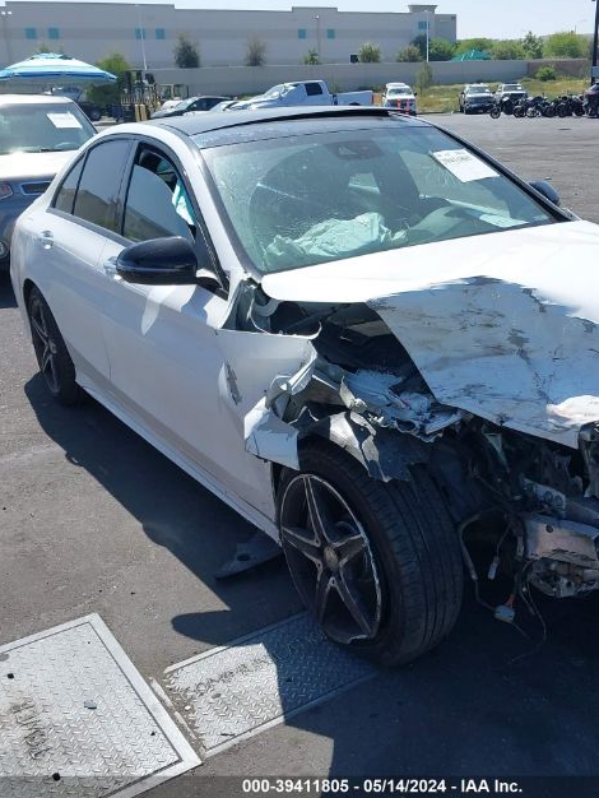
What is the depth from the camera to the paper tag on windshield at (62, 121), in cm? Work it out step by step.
Edge pixels: (46, 115), (83, 126)
Actual size across the view: about 46.0 cm
Apparent size = sqrt((83 - 46)^2 + (126 - 115)^2) = 39 px
Focal length: about 880 px
Depth = focal length * actual size / apparent size = 880 * 46.0 / 39 = 1037.9 cm
